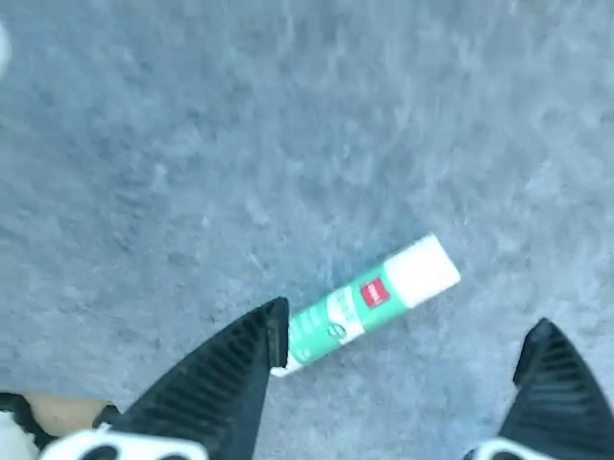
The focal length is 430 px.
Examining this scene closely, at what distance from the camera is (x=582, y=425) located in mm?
79

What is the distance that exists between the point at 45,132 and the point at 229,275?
8.6 cm

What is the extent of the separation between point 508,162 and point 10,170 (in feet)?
0.61

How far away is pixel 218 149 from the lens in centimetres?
15.7

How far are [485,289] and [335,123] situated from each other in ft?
0.28

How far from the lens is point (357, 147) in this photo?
0.15 metres

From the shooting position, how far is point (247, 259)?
0.559ft

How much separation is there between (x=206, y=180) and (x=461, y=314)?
0.11m

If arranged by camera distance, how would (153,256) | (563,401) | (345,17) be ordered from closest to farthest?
(563,401) → (345,17) → (153,256)

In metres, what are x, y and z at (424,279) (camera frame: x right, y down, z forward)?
(0.036, 0.017, 0.150)

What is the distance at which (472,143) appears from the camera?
0.15 metres

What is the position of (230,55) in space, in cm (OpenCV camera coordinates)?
(-3.0, -5.9, 14.6)

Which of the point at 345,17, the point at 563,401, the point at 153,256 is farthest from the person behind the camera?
the point at 153,256

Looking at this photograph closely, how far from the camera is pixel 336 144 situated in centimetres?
15.3

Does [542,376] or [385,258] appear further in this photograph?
[385,258]

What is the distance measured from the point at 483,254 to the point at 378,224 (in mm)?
41

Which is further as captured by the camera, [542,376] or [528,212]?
[528,212]

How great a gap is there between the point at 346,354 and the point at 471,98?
11.0 centimetres

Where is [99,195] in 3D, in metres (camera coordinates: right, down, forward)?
(-0.084, -0.014, 0.167)

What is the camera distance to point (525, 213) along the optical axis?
155mm

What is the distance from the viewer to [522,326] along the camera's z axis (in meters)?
0.17

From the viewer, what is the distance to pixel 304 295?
0.17 metres
